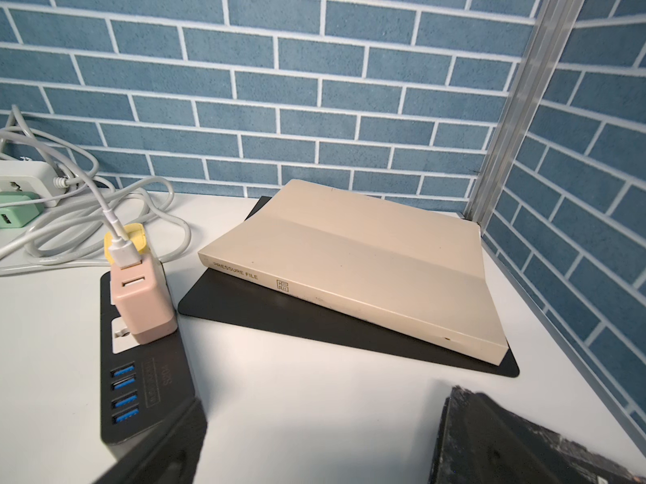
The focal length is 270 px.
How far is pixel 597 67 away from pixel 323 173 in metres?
0.368

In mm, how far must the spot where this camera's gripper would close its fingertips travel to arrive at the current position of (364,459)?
113

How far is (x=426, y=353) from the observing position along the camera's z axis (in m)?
0.239

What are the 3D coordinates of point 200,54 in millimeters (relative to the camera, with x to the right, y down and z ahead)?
(-173, -246, 393)

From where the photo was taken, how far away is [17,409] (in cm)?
18.4

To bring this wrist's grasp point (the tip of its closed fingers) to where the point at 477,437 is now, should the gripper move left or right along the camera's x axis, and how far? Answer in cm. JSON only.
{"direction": "right", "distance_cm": 4.6}

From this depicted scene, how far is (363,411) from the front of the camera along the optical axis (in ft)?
0.644

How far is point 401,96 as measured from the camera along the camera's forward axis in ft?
1.376

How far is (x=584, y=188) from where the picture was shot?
1.057 ft

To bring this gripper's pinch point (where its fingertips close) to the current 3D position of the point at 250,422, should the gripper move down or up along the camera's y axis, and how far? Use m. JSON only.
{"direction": "down", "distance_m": 0.062}

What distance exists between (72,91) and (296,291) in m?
0.459

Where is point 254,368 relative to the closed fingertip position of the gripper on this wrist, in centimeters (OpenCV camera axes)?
(-5.7, 4.1, 12.2)

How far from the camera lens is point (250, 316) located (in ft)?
0.839

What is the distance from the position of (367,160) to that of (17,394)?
0.464 meters

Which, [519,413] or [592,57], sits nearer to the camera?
[519,413]

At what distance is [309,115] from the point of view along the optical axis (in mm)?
429

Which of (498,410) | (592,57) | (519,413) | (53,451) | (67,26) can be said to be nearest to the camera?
(498,410)

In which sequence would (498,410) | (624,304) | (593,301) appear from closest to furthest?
(498,410) < (624,304) < (593,301)

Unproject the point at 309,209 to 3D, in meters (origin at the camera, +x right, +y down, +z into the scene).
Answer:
(-0.019, -0.043, 0.395)

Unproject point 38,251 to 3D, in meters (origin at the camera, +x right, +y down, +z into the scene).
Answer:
(-0.311, 0.010, 0.303)

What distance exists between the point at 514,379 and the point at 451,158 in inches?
13.95

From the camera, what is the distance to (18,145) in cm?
45.1

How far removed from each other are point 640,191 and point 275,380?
38.4 cm

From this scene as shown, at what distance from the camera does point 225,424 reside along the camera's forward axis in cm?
18.2

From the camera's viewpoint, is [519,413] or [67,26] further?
[67,26]

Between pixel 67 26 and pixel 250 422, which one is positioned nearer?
pixel 250 422

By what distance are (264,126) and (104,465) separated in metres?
0.406
